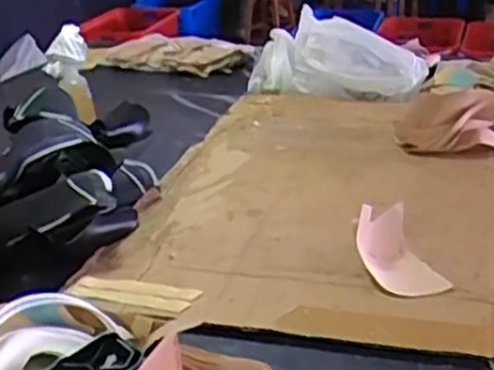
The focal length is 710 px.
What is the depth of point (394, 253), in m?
0.855
